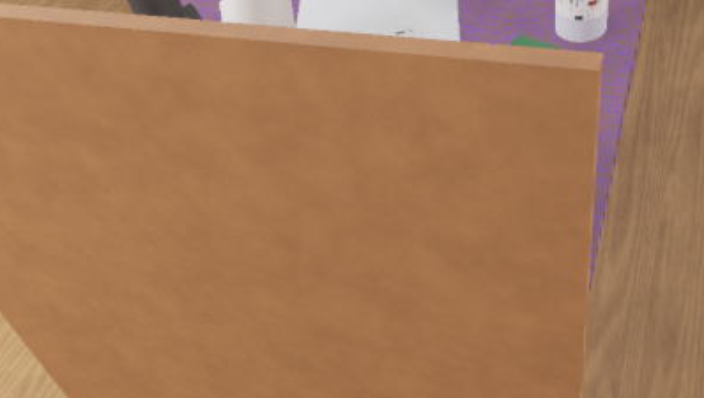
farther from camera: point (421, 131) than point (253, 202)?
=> No.
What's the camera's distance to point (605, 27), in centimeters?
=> 125.0 centimeters.
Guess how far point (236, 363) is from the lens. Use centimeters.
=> 115.2 centimeters.
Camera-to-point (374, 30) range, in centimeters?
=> 134.7 centimeters.
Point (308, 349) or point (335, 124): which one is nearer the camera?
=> Point (335, 124).
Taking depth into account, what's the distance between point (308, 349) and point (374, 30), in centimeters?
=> 55.4 centimeters.
